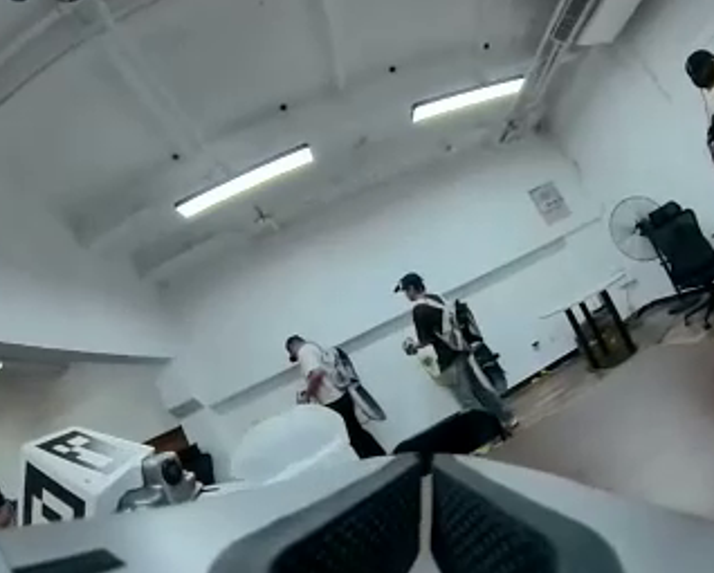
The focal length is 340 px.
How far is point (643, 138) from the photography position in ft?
8.264

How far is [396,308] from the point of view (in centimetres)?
368.3

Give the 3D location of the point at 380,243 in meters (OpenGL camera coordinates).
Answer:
(0.258, 0.480, -3.823)

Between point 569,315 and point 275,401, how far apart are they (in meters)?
3.101

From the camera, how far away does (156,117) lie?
2.348 meters

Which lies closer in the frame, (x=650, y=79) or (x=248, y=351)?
(x=650, y=79)

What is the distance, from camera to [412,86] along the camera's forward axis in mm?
3018

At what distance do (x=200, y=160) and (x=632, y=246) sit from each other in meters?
4.425

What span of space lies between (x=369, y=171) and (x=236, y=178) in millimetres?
1661

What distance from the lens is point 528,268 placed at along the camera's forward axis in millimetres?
3600

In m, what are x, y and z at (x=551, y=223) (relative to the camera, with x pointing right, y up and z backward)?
(2.328, 0.777, -3.631)

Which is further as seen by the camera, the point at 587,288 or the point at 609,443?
the point at 587,288

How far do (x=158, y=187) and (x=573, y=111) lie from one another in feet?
15.055

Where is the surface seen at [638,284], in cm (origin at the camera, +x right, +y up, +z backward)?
(342.9, 2.2, -327.6)

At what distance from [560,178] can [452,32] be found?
2324 mm

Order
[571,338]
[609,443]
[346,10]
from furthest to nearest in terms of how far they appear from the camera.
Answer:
[571,338] > [346,10] > [609,443]

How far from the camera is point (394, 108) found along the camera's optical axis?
3214 millimetres

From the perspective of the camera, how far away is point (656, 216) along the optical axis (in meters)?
2.289

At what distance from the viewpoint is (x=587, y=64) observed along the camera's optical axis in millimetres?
2800

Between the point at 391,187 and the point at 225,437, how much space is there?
3385 mm

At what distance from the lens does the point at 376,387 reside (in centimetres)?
363.5

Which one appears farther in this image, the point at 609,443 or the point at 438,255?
the point at 438,255

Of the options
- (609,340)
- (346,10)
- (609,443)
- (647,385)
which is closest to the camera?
(609,443)
